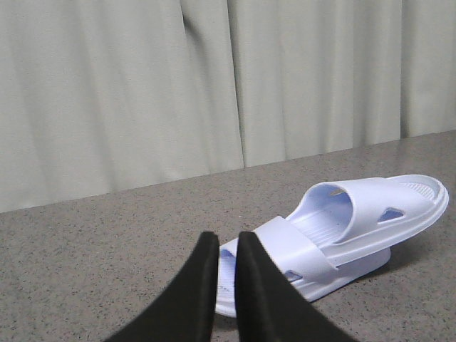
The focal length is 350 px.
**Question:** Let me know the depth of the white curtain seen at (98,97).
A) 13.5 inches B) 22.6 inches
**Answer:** B

